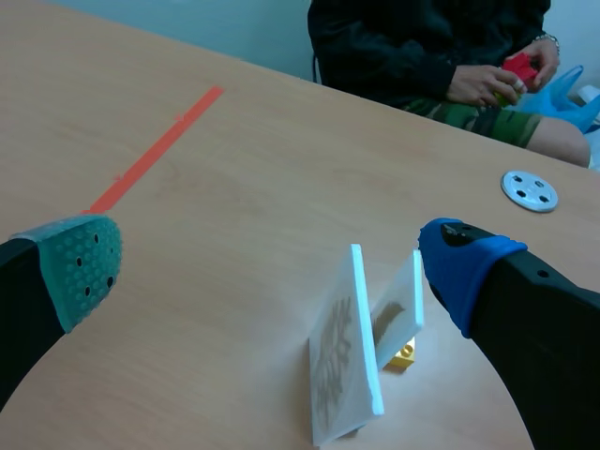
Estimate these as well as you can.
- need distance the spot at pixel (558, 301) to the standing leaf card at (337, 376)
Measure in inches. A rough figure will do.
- They're about 7 in apart.
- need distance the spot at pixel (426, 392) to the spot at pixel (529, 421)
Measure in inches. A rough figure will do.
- They're about 11 in apart.
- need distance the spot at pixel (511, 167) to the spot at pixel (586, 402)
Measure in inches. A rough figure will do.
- They're about 21 in apart.
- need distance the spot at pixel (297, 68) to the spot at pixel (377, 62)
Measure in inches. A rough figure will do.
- They're about 20 in apart.
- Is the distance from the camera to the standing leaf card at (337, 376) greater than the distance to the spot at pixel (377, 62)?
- No.
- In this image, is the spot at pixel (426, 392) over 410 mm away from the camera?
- No.
